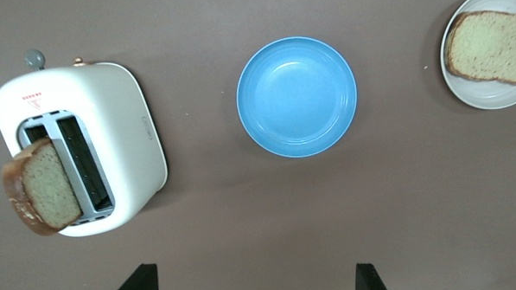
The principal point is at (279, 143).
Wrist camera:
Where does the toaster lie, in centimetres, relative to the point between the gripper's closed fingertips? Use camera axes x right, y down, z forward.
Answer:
(-22.5, -10.7, 24.8)
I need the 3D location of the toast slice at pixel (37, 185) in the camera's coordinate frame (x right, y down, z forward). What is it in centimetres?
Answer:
(-28.0, 4.8, 38.4)
